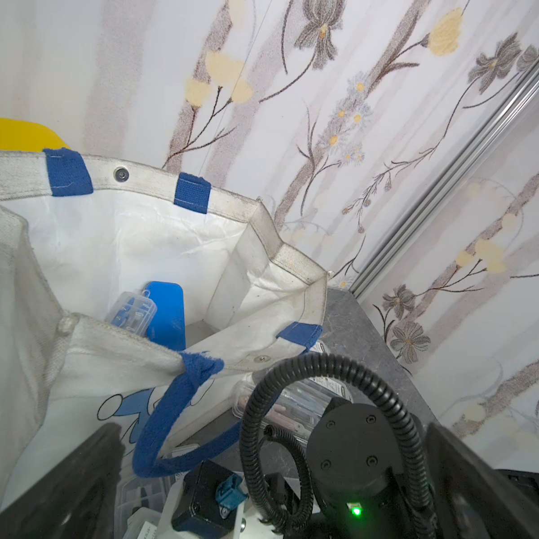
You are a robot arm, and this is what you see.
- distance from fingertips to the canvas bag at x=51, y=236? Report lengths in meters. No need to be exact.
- 0.24 m
